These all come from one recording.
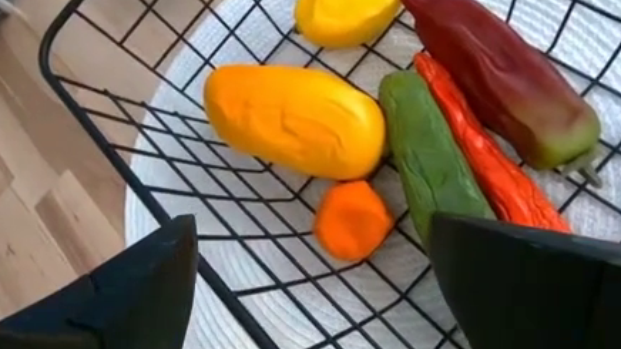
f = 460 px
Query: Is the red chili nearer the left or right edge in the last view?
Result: right
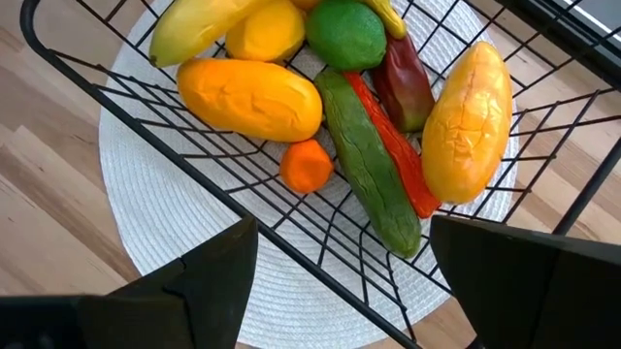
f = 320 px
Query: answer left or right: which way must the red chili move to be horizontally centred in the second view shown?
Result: left
